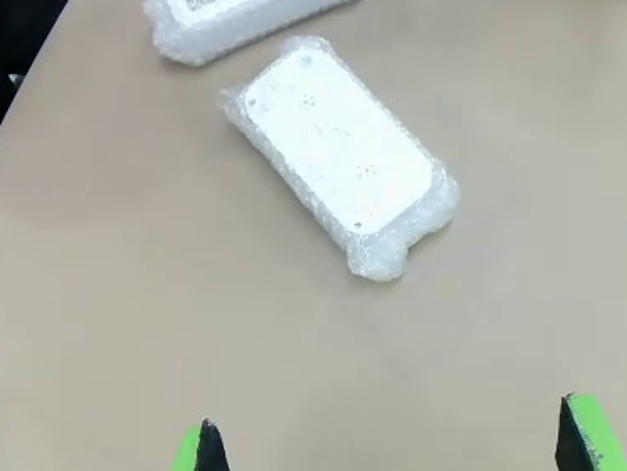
closer to camera: pixel 397,195 or pixel 116,212?
pixel 397,195
distance from pixel 367,375 to pixel 582,44?
30.9 cm
I'd like the distance from the camera to pixel 142,436.
41.1 cm
